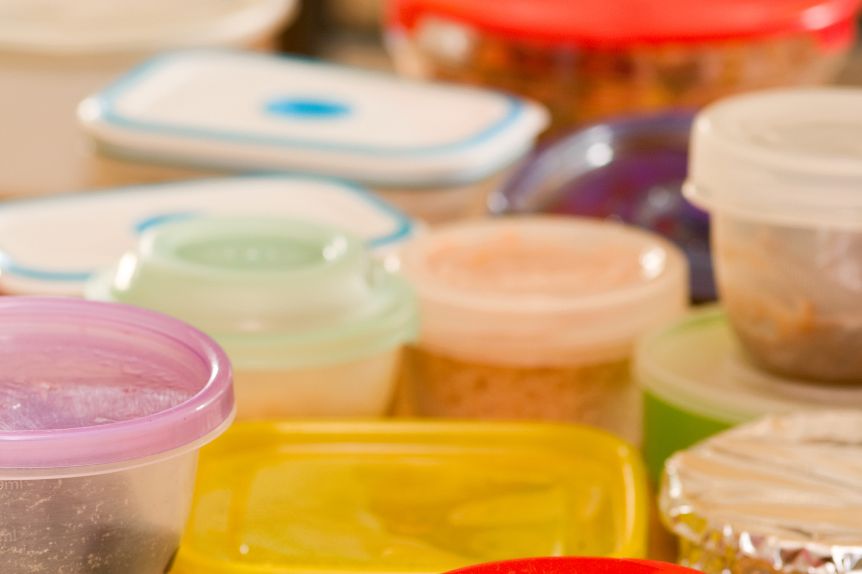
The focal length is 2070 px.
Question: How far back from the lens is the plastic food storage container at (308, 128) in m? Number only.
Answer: 0.964

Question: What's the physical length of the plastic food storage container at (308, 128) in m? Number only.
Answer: 0.208

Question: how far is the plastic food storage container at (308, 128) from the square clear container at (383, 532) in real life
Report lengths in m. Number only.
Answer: 0.359

